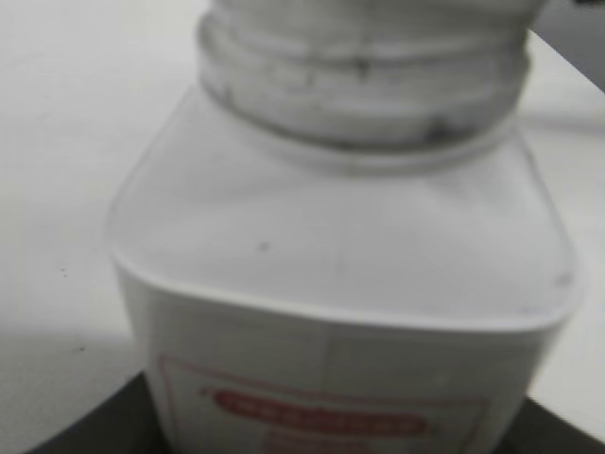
**Question:** am i right that point column 531, row 96 is further from camera than point column 27, row 312
**Answer:** yes

**Question:** Depth estimate for point column 84, row 136, please. Measure in cm. No need to be exact.
**Answer:** 20

**Question:** What's the range from the camera to point column 166, row 79, in cm? No need to be exact.
**Answer:** 25

**Question:** What distance is point column 73, row 59 from the camera at, in cm? No need to be exact.
**Answer:** 25

**Question:** I want to know how far point column 184, row 69 is from the camera. Measure in cm. No need to be exact.
**Answer:** 26

**Question:** Range to point column 80, row 87, in cm? No need to be exact.
**Answer:** 23

**Question:** Find the distance between point column 27, row 312 and point column 184, row 69. Measure in cm. No need to be exact.
**Answer:** 17

